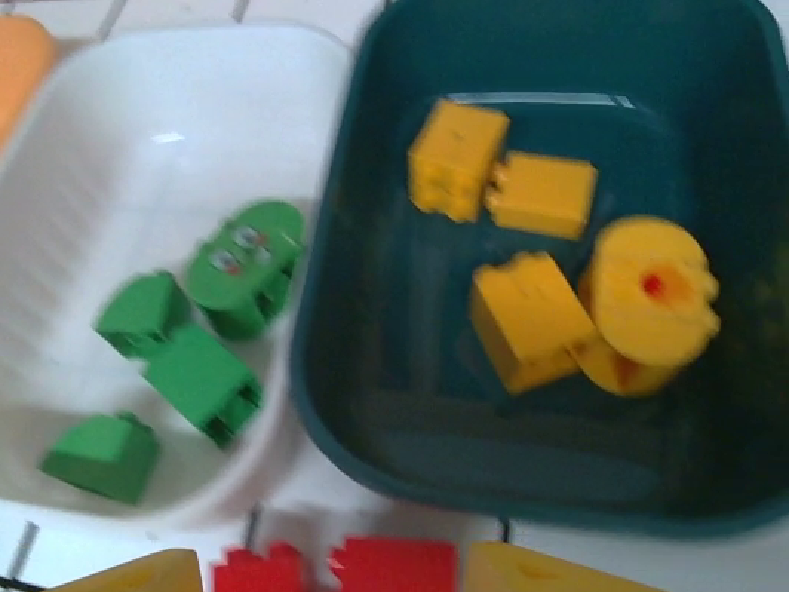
gripper too close to the teal container @ column 665, row 92. which way should it move sideways, left or right?
[A] right
[B] left
=> B
Is the teal container @ column 665, row 92 to the right of the yellow brick @ column 543, row 193 or to the left of it, in the image?
[A] left
[B] right
=> B
If we drive the gripper forward 50cm, do the fingertips go past the point where they'd be even with the teal container @ column 665, row 92?
[A] No
[B] Yes
=> B
vertically in the picture, does the yellow brick @ column 543, row 193 go down or up to reach the teal container @ column 665, row 92?
[A] down
[B] up
=> B
Would the fingertips stop short of the yellow brick @ column 543, row 193 with the gripper advancing 10cm?
[A] Yes
[B] No
=> A
